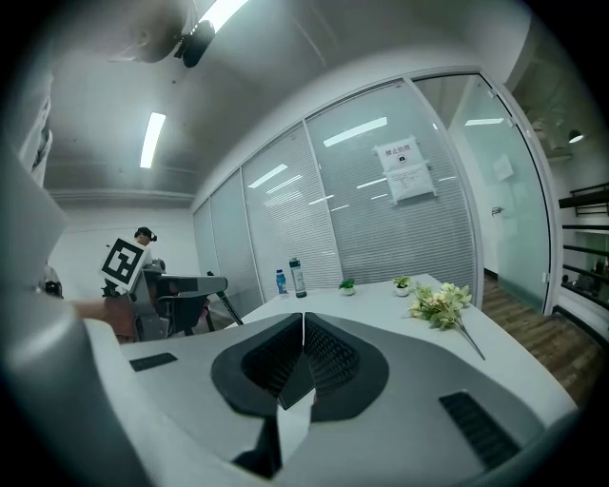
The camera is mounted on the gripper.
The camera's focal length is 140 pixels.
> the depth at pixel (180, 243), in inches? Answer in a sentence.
From the viewpoint of this photo, pixel (180, 243) is 110.2 in away.
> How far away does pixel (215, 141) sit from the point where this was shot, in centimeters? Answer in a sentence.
The estimated depth of pixel (215, 141) from the camera is 225.3 cm.
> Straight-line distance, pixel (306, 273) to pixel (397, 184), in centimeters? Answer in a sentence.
The actual distance between pixel (306, 273) and pixel (397, 184) is close to 110.9 cm.
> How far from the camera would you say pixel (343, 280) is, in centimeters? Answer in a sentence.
The camera is separated from pixel (343, 280) by 121.8 cm.
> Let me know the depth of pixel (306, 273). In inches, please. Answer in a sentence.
Relative to the camera, pixel (306, 273) sits at a depth of 55.1 in.
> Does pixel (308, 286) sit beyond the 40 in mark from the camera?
yep
